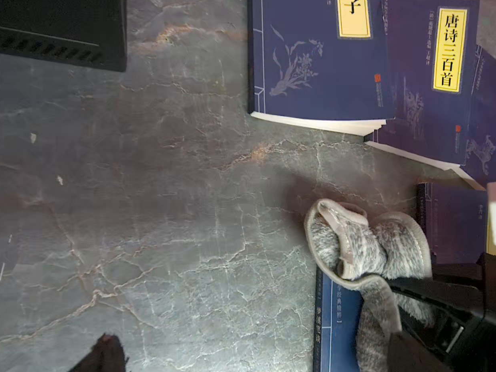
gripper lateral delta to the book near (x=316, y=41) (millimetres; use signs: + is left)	-55
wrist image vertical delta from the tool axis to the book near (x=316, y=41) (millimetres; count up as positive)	94
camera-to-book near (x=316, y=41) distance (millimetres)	247
